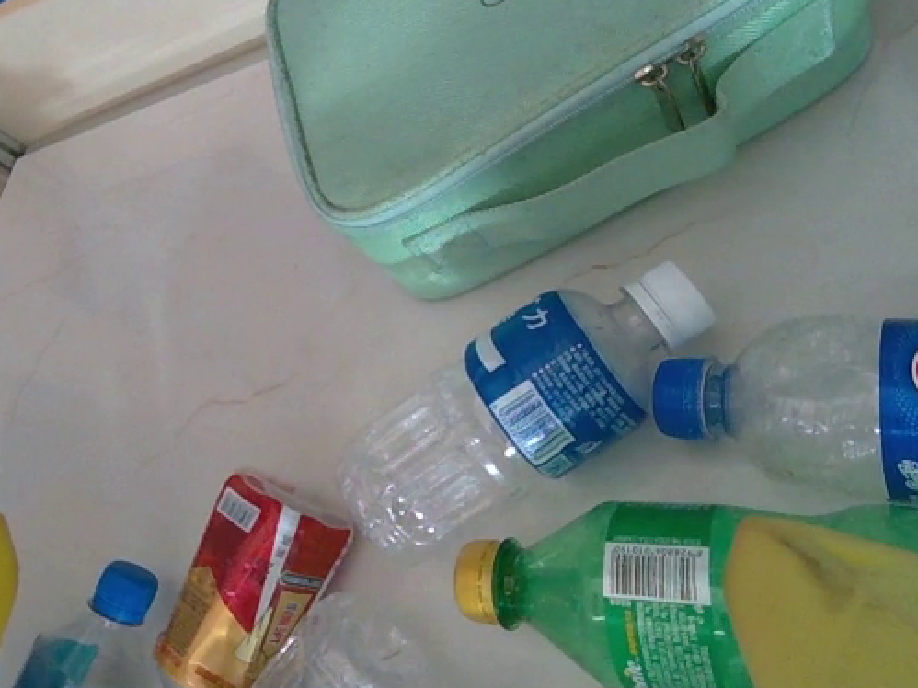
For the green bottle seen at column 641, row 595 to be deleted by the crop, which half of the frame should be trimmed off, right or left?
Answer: right
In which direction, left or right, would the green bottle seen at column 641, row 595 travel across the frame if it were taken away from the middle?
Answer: right
